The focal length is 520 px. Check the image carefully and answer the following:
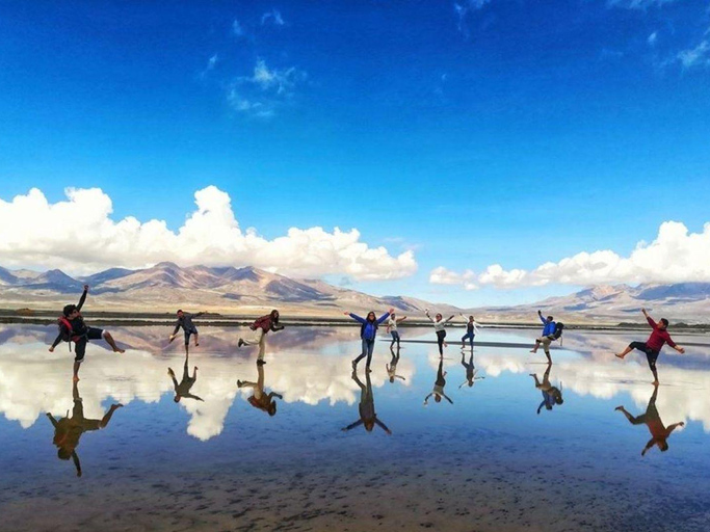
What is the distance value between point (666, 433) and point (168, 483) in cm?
1025

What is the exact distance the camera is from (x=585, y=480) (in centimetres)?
809

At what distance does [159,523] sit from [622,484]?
263 inches

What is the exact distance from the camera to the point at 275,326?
24408 millimetres

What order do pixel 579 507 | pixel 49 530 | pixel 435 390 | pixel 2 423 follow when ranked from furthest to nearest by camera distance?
pixel 435 390, pixel 2 423, pixel 579 507, pixel 49 530

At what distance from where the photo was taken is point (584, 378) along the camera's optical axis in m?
20.1

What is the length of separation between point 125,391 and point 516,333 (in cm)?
5835

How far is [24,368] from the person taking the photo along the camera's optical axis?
60.4ft

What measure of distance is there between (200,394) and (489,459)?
8592 millimetres

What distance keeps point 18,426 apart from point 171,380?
6.24m

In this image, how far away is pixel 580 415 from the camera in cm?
1319

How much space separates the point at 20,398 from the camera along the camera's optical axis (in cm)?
1326

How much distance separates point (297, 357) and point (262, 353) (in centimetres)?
329

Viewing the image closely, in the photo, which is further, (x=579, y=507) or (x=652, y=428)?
(x=652, y=428)

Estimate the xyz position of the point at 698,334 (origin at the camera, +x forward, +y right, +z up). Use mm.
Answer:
(70439, 46739, -9335)

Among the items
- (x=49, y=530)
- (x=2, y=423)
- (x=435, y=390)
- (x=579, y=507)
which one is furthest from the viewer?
(x=435, y=390)

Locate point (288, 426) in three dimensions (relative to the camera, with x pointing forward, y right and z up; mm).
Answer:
(11155, -1433, -3472)

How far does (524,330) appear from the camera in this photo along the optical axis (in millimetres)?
73215

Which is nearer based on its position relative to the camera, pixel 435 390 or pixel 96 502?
pixel 96 502

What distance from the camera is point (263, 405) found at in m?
13.2

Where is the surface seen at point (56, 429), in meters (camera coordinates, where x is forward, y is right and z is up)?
(10.31, -5.94, -3.27)

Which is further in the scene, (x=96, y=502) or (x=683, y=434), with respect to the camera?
(x=683, y=434)

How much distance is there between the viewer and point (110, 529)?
19.5 ft
